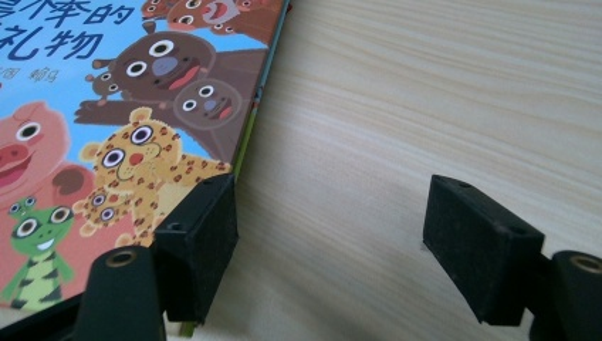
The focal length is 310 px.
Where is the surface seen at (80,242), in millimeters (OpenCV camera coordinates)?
(-72, 23, 101)

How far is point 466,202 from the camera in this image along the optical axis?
7.8cm

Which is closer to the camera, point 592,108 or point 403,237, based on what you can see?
point 403,237

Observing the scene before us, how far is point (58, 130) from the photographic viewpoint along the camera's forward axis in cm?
12.7

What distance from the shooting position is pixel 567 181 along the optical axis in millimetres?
126

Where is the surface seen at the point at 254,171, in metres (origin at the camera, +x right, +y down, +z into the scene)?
(-0.021, 0.000, 0.145)

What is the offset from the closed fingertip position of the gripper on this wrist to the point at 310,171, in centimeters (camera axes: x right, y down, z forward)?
(-0.4, -0.8, 2.9)

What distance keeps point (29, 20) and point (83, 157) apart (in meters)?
0.115

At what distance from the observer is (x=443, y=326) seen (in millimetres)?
105

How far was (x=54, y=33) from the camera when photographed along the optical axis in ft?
0.534

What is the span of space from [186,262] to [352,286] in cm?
7.0

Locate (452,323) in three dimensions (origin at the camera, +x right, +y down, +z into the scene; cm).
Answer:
(5.2, 5.2, 10.5)

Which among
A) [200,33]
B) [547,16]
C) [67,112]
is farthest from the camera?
[547,16]

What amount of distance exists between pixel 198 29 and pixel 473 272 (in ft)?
0.511

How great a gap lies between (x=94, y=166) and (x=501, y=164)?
0.166 metres

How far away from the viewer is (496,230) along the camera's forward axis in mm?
67

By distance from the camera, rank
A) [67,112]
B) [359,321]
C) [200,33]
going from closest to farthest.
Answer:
[359,321]
[67,112]
[200,33]

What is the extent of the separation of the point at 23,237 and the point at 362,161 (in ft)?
0.428

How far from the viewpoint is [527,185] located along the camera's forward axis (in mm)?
127

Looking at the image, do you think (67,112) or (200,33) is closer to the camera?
(67,112)

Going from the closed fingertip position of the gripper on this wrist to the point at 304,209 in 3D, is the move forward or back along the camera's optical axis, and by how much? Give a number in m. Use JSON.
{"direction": "forward", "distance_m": 0.020}

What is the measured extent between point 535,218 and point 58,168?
0.185 meters

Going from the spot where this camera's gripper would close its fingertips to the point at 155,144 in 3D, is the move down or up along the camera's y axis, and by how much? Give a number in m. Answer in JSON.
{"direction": "up", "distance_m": 0.019}

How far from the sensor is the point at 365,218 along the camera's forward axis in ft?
0.418

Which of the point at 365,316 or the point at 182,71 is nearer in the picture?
the point at 365,316

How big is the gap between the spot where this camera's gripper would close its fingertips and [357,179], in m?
0.030

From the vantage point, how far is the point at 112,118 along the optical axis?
0.128 metres
